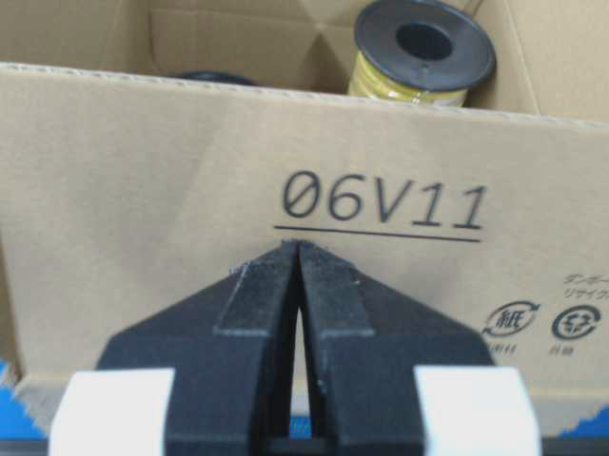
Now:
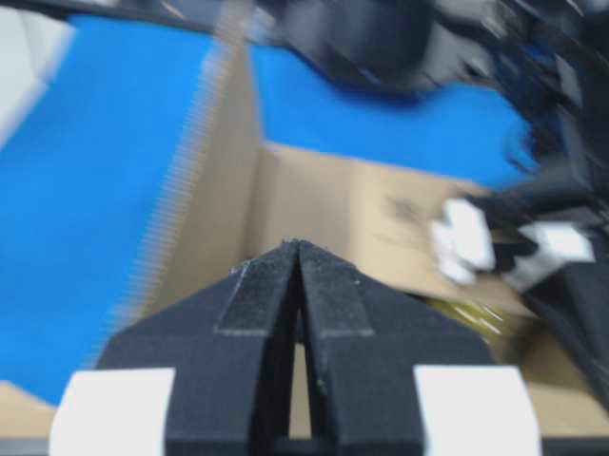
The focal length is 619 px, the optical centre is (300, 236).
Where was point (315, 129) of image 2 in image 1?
out of view
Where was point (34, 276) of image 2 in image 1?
out of view
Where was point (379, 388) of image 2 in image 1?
on the gripper
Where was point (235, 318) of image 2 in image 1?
on the gripper
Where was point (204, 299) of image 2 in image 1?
on the gripper
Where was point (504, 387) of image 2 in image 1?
on the gripper
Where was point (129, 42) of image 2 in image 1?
out of view
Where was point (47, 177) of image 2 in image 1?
out of view
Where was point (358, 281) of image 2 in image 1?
on the gripper
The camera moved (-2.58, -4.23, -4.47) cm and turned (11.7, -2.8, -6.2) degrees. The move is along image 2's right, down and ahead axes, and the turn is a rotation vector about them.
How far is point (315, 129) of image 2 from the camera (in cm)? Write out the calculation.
Match in image 1: out of view, so can't triangulate
Depth ≈ 52.1 cm
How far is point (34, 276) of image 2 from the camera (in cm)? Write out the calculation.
Match in image 1: out of view, so can't triangulate
Depth ≈ 38.2 cm
